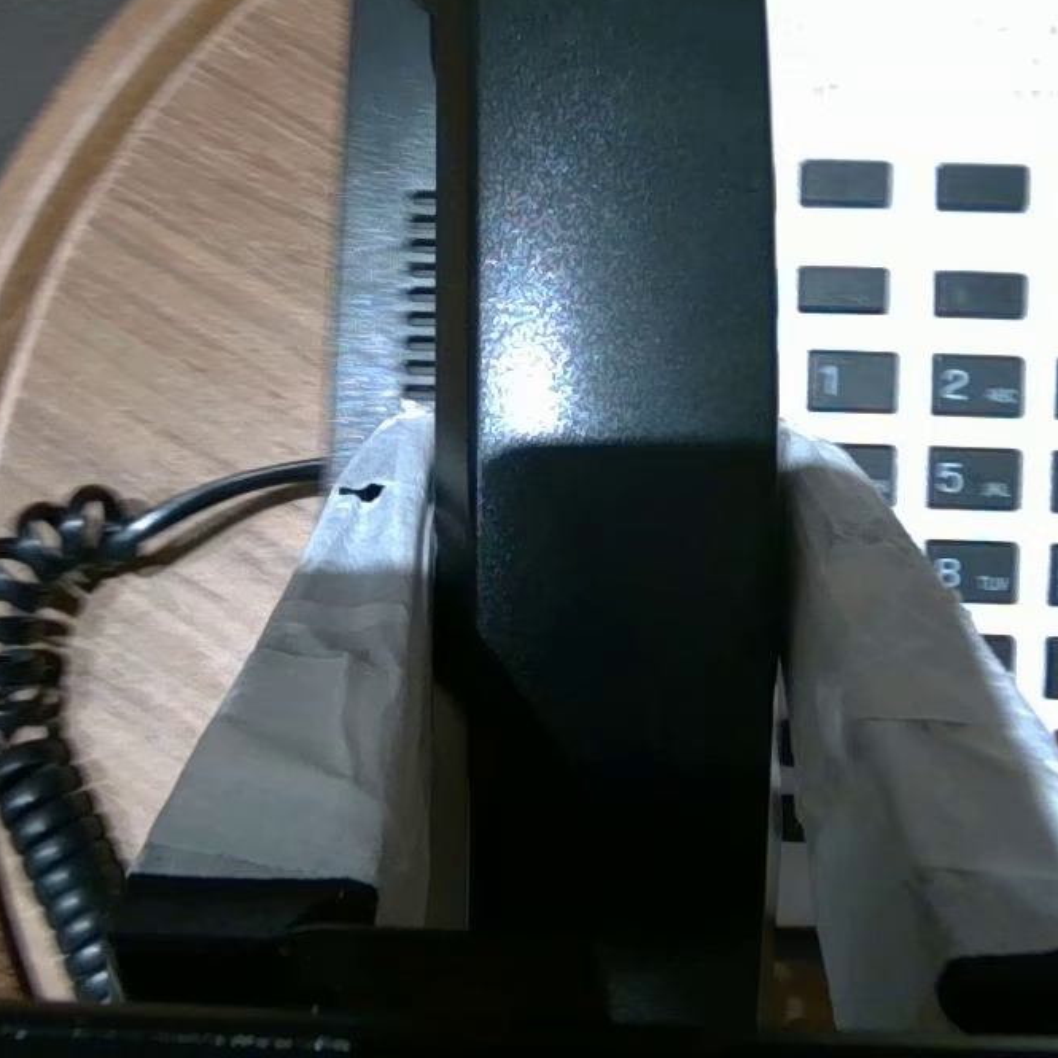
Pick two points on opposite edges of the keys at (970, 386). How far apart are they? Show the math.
Actual size ≈ 1.5 cm
Opposite edges: (932, 385), (1022, 388)
Size in the image = √((1022 - 932)² + (388 - 385)²) = 90 px
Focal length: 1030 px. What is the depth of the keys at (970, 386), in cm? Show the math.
Distance from the camera = focal length · actual size / size in the image = 1030 · 1.5 / 90 = 17.2 cm
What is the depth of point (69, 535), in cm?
20.0
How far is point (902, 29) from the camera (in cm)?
16.8
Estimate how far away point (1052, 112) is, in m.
0.167
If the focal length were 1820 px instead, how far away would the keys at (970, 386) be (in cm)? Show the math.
Distance from the camera = focal length · actual size / size in the image = 1820 · 1.5 / 90 = 30.3 cm
